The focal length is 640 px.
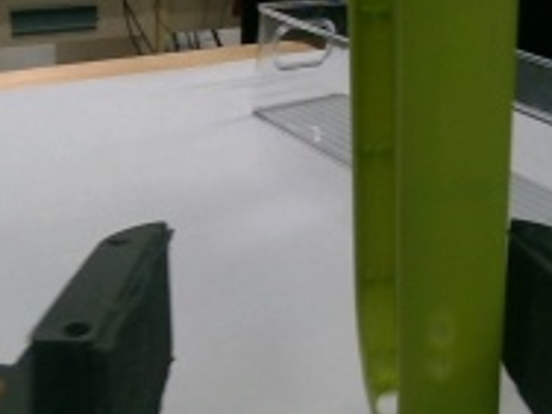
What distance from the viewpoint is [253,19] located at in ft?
5.144

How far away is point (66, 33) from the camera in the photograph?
1.546 meters

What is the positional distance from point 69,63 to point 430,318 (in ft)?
5.354

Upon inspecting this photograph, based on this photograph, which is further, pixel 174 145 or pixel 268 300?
pixel 174 145

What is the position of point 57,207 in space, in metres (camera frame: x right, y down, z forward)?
(-0.106, 0.000, 0.309)

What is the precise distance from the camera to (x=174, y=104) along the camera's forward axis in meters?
0.450

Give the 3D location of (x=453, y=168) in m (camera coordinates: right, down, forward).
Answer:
(0.019, -0.004, 0.070)

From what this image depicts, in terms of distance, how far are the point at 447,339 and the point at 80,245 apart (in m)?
0.222

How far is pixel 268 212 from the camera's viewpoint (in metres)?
0.329

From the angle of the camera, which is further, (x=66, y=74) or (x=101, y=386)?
(x=66, y=74)

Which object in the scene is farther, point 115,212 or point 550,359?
point 115,212

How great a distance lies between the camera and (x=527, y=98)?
37.6cm

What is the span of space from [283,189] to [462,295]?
27.8 cm

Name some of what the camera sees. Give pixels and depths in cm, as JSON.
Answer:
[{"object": "case", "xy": [433, 174], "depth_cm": 7.1}]

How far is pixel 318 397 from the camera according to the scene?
218 millimetres

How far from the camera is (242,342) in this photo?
0.240 m

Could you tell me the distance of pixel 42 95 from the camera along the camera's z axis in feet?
1.419

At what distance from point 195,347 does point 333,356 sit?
52mm
